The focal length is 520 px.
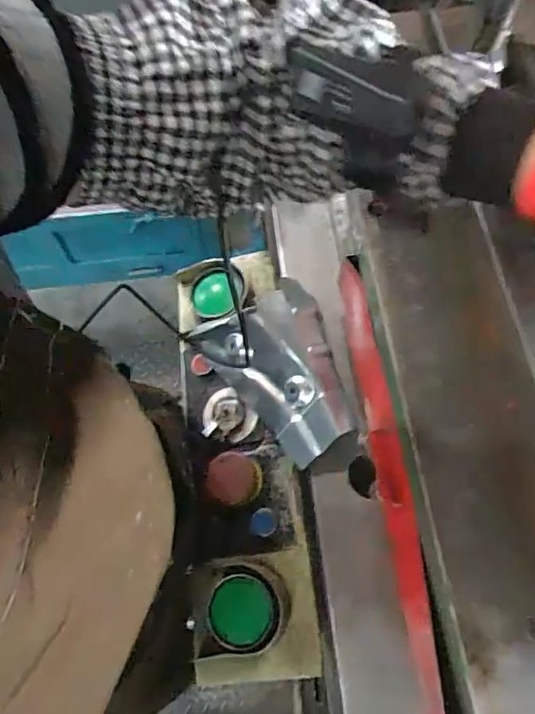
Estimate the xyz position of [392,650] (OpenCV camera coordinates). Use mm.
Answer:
(122, 288, 508)

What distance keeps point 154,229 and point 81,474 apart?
32.05 inches

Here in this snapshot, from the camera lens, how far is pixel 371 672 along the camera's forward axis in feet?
1.655

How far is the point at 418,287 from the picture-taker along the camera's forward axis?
511 mm

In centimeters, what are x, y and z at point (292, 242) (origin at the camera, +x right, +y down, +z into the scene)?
(3.4, -15.5, 70.1)

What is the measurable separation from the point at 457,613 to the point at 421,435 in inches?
5.63

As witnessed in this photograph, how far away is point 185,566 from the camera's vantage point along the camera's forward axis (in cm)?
64.7

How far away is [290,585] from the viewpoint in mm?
555

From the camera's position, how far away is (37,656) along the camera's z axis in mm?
254

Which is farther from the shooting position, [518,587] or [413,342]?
[413,342]

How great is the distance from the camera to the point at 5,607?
226mm

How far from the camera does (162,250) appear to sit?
108.2 centimetres

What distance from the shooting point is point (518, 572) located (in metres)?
0.394

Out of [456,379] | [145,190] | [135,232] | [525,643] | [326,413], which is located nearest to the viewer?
[145,190]

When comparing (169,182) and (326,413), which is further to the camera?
(326,413)

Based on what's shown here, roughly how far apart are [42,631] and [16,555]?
5.3 centimetres

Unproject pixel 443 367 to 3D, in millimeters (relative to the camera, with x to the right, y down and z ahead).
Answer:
(161, 10, 474)

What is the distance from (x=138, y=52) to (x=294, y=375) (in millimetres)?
380

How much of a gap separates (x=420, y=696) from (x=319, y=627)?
11.0 cm

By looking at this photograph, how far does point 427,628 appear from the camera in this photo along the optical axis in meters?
0.509

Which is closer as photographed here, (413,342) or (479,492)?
(479,492)

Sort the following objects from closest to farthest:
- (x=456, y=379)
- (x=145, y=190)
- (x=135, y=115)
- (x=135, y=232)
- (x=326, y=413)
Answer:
(x=135, y=115) < (x=145, y=190) < (x=456, y=379) < (x=326, y=413) < (x=135, y=232)

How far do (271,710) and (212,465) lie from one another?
0.841 m
